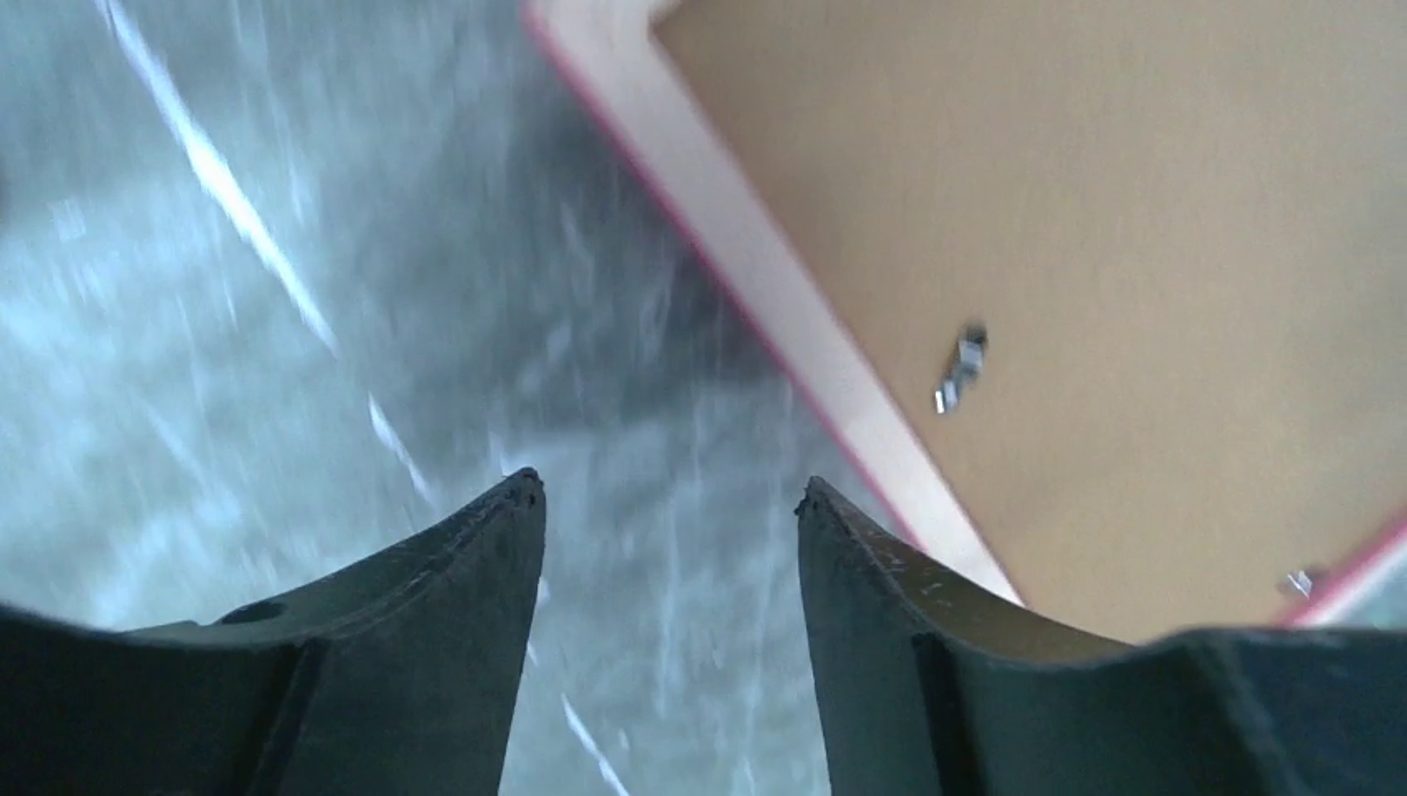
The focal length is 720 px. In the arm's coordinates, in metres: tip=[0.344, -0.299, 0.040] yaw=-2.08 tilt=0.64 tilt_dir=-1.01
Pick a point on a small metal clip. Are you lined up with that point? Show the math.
Small metal clip: pixel (964, 368)
Where the gripper would land, going straight down: (640, 441)
Error right in the picture ≈ 0.083 m
Error up in the picture ≈ 0.014 m
Picture right, in the arm's axes = (cos(yaw), sin(yaw)) = (cos(-2.08), sin(-2.08)) = (-0.487, -0.873)
Picture up, in the arm's axes = (-sin(yaw), cos(yaw)) = (0.873, -0.487)
Move = error right × picture right + error up × picture up = 0.083 × (-0.487, -0.873) + 0.014 × (0.873, -0.487) = (-0.028, -0.079) m
Goal = tip + move = (0.344, -0.299) + (-0.028, -0.079) = (0.316, -0.378) m
Length of the move = √((-0.028)² + (-0.079)²) = 0.084 m
Lined up (within 0.02 m)? 0.084 ≥ 0.02, so no
